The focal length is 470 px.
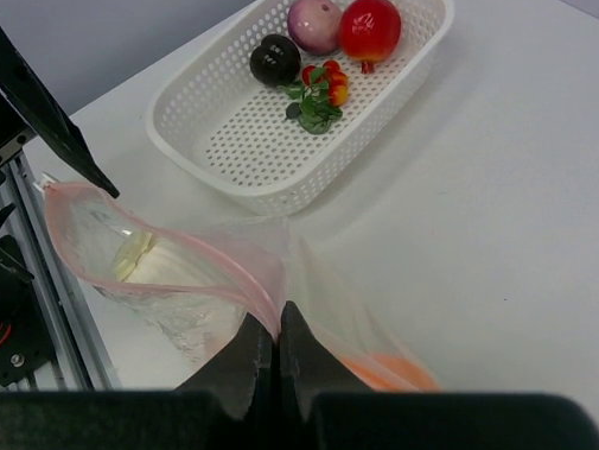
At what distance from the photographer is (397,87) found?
0.49m

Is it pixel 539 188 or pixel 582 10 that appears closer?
pixel 539 188

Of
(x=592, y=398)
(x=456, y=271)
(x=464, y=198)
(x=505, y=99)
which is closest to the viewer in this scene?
(x=592, y=398)

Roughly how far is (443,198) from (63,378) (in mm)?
450

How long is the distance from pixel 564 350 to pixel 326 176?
0.897ft

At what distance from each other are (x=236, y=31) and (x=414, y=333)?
425 mm

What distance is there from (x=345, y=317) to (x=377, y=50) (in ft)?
1.10

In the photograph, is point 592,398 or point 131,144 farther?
point 131,144

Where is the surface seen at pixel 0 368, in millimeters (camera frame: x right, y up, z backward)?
(-331, -159, -489)

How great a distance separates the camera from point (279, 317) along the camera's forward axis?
0.13m

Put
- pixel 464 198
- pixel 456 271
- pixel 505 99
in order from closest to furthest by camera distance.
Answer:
pixel 456 271
pixel 464 198
pixel 505 99

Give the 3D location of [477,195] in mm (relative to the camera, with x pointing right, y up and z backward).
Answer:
(187, 31, -497)

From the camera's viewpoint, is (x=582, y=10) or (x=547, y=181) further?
(x=582, y=10)

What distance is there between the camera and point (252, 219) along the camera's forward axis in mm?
529

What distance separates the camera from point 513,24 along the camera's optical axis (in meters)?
0.61

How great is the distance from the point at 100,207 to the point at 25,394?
0.24 meters

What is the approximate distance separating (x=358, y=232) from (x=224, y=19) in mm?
468

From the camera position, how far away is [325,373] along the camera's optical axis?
0.09 meters

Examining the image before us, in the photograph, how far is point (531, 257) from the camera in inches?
17.75

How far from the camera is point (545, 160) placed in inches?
19.78

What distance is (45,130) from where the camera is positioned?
0.850 feet

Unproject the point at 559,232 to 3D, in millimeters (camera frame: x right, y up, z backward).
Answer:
(252, -7, -458)

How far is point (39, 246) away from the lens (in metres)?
0.58
